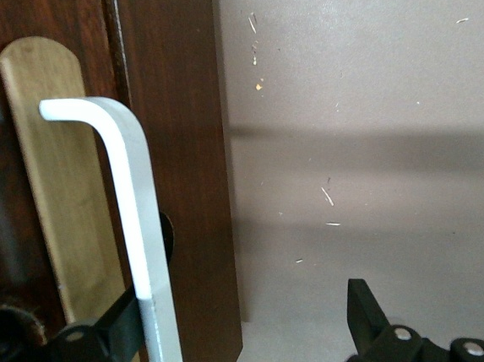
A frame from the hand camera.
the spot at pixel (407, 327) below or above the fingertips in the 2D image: below
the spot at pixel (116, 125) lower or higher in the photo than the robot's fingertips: higher
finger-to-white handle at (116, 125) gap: 0.101 m
